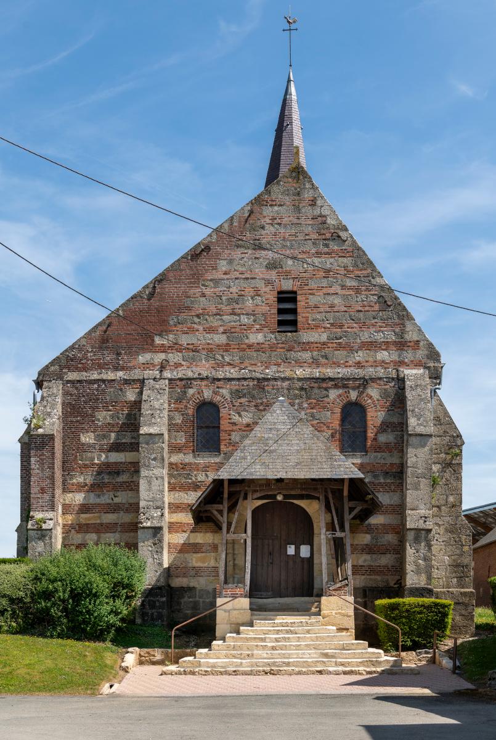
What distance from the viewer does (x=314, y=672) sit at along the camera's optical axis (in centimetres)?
1762

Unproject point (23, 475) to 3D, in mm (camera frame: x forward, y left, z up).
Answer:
(23875, 5394, -2519)

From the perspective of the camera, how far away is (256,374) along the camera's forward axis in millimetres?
23094

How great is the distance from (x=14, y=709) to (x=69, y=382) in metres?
10.1

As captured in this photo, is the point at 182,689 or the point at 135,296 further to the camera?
the point at 135,296

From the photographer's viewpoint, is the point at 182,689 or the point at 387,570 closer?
the point at 182,689

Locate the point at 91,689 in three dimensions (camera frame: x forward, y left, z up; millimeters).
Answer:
(16359, 2572, -5250)

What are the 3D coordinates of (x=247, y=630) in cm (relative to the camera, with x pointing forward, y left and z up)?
(1916, 1, -501)

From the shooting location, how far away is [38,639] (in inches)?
745

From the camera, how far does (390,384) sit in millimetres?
22969

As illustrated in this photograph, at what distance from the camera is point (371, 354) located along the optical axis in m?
23.2

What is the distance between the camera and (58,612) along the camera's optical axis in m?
19.5

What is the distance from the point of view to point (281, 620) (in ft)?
63.7

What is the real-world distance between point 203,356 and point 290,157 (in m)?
14.8

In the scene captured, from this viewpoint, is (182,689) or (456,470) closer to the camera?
(182,689)

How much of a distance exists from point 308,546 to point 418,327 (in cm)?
568

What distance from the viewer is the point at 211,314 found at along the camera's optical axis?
926 inches

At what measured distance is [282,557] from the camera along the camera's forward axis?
2214 cm

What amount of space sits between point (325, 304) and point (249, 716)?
11745mm

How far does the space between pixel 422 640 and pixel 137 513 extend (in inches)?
273

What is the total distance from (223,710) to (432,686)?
4231mm
